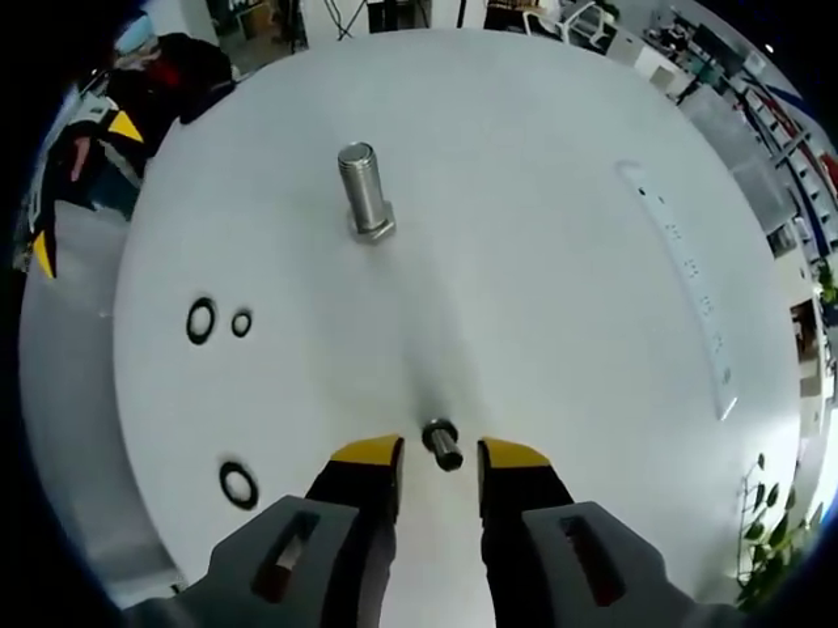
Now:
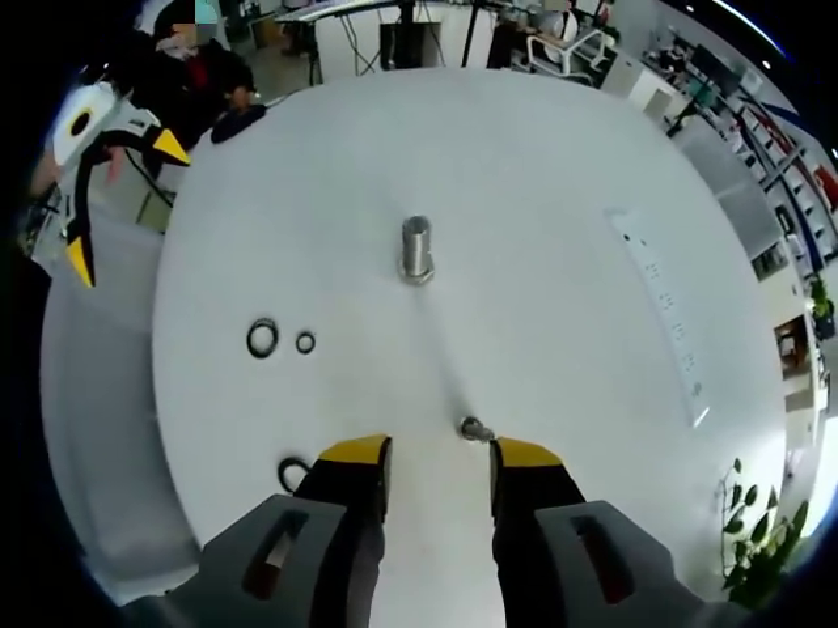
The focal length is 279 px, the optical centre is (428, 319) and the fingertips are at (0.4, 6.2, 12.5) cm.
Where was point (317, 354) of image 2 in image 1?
[254, 335]
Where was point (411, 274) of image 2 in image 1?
[365, 228]
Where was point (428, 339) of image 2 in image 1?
[387, 310]
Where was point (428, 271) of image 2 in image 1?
[387, 223]
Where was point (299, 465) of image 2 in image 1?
[238, 470]
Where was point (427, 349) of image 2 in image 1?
[385, 324]
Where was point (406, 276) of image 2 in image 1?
[359, 232]
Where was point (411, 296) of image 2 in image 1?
[366, 256]
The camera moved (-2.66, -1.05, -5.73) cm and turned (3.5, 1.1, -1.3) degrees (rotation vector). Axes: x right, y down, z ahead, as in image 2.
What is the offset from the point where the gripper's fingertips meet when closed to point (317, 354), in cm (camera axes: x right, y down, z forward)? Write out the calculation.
Match in image 1: (254, 335)
Lens distortion: too large to triangulate
Estimated depth ≈ 20.7 cm
Right of the camera ≈ -8.8 cm
Down from the camera ≈ 2.7 cm
From the fingertips = (right, down, depth) - fingertips = (-8.8, 2.7, 20.7) - (0.4, 6.2, 12.5) = (-9.2, -3.5, 8.2) cm
If I closed now, would that point be between the fingertips? no
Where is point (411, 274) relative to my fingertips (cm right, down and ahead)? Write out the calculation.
Match in image 1: (365, 228)
Lens distortion: small
Without the rotation = (365, 228) rotated by (-3.5, -1.1, 1.3) degrees = (362, 245)
Disparity in x = 362 - 411 = -49 px
Pixels from centre = 362 - 428 = -66 px
Depth = (focal length * move right - pixels from centre * move ahead) / disparity = (279 * (-2.66) - (-66) * (-5.73)) / (-49) = (-742.14 - 378.18) / (-49) = -1120.32 / (-49) = 22.9 cm
Right of the camera = (x - centre x) * depth / focal length = (411 - 428) * 22.9 / 279 = -1.4 cm
Down from the camera = (y - centre y) * depth / focal length = (274 - 319) * 22.9 / 279 = -3.7 cm
From the fingertips = (right, down, depth) - fingertips = (-1.4, -3.7, 22.9) - (0.4, 6.2, 12.5) = (-1.8, -9.9, 10.4) cm
If I closed now, would that point be between the fingertips? no
